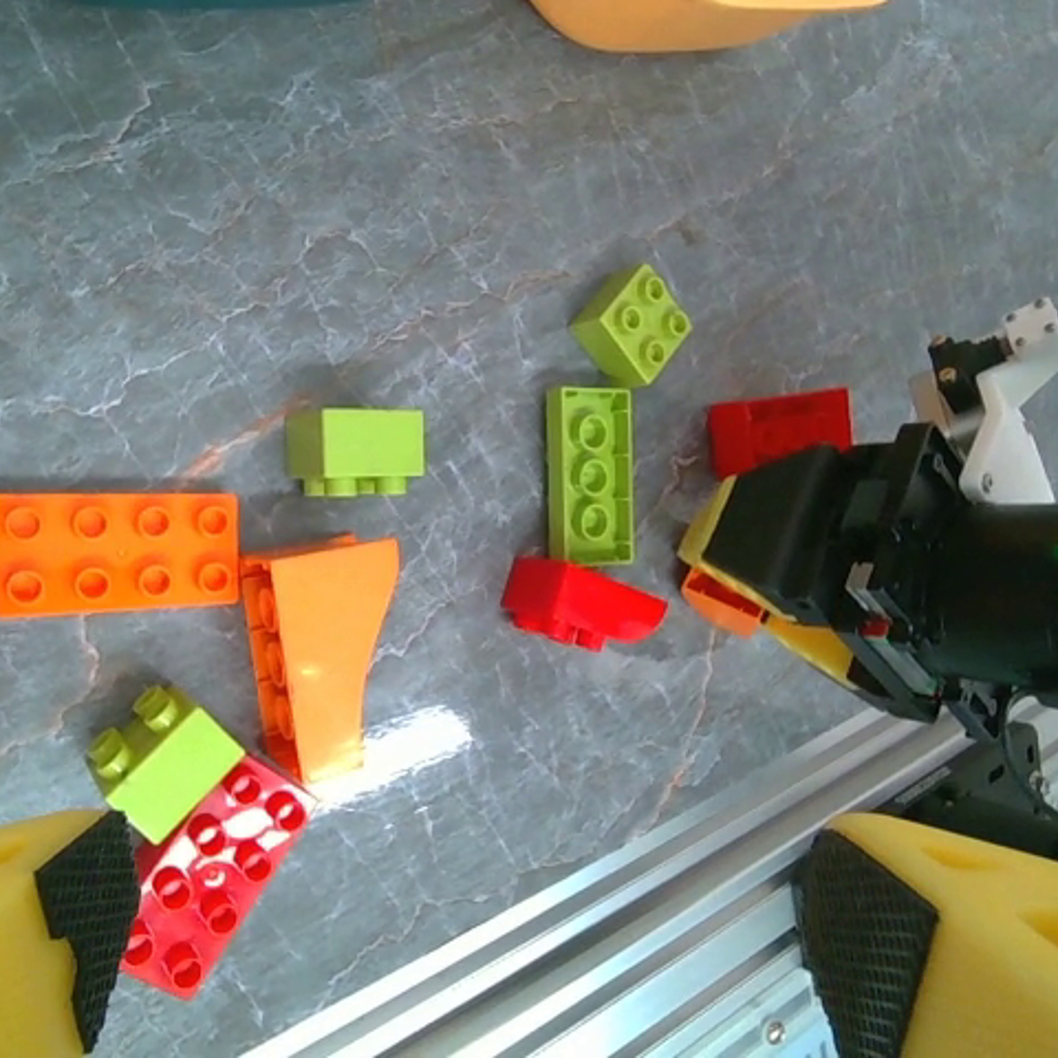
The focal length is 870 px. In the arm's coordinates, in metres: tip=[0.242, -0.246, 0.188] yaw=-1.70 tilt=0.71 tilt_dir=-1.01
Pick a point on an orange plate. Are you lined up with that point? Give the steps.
Orange plate: pixel (117, 552)
Where the gripper would land if lowered straight down: (130, 645)
Error right in the image ≈ -0.004 m
Error up in the image ≈ 0.027 m
Image right, in the arm's axes = (cos(yaw), sin(yaw)) = (cos(-1.70), sin(-1.70)) = (-0.129, -0.992)
Image up, in the arm's axes = (-sin(yaw), cos(yaw)) = (0.992, -0.129)
Move = error right × image right + error up × image up = -0.004 × (-0.129, -0.992) + 0.027 × (0.992, -0.129) = (0.027, 0.000) m
Target = tip + move = (0.242, -0.246) + (0.027, 0.000) = (0.269, -0.246) m
Length of the move = √(0.027² + 0.000²) = 0.027 m
Lined up (within 0.02 m)? 0.027 ≥ 0.02, so no
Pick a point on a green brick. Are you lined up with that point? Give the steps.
Green brick: pixel (589, 470)
Where the gripper would land if lowered straight down: (130, 645)
Error right in the image ≈ 0.159 m
Error up in the image ≈ 0.050 m
Image right, in the arm's axes = (cos(yaw), sin(yaw)) = (cos(-1.70), sin(-1.70)) = (-0.129, -0.992)
Image up, in the arm's axes = (-sin(yaw), cos(yaw)) = (0.992, -0.129)
Move = error right × image right + error up × image up = 0.159 × (-0.129, -0.992) + 0.050 × (0.992, -0.129) = (0.029, -0.164) m
Target = tip + move = (0.242, -0.246) + (0.029, -0.164) = (0.271, -0.410) m
Length of the move = √(0.029² + (-0.164)²) = 0.167 m
Lined up (within 0.02 m)? 0.167 ≥ 0.02, so no
